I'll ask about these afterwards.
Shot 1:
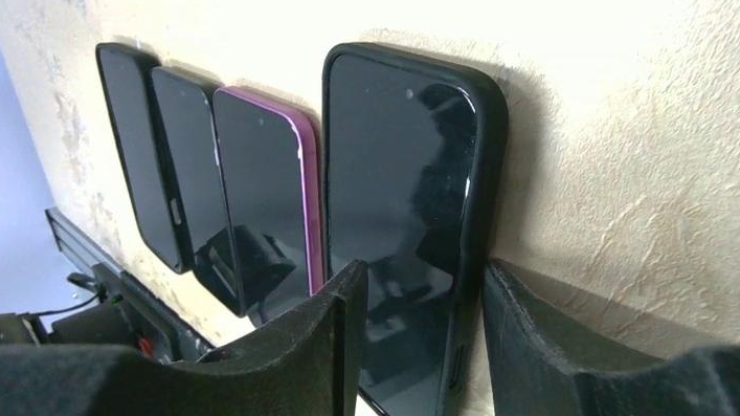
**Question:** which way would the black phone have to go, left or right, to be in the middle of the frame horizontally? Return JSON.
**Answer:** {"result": "right"}

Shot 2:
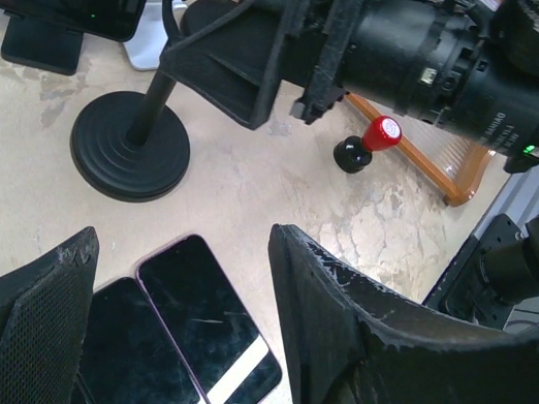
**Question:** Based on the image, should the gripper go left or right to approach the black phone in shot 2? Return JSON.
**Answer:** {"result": "left"}

